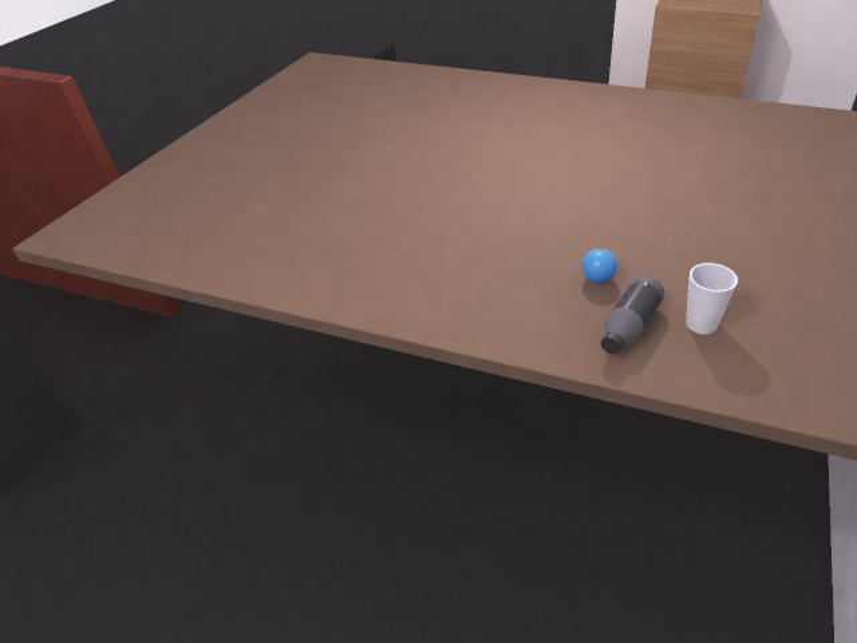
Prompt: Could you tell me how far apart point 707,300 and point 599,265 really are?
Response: About 18.3 cm

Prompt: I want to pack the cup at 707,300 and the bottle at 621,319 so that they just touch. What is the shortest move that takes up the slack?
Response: About 3.7 cm

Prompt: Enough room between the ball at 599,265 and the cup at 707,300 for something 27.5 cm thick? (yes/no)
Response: No

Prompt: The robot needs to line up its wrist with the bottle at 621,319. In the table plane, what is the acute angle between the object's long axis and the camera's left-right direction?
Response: About 54 degrees

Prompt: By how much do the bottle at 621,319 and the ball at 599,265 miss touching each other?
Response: About 3.7 cm

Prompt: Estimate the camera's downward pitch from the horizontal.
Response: About 42 degrees

